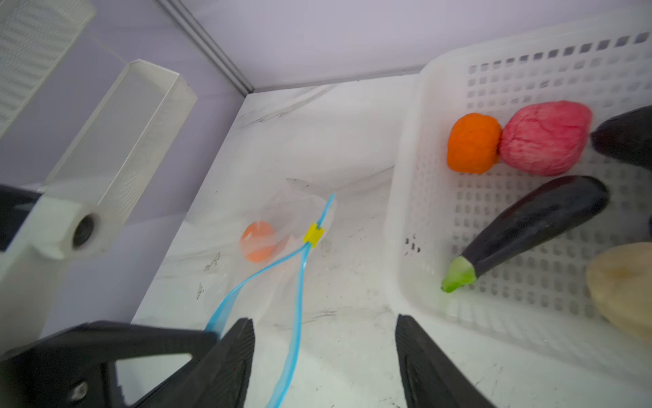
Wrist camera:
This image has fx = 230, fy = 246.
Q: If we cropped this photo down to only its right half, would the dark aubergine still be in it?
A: yes
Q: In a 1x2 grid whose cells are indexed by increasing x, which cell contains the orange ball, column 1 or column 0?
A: column 1
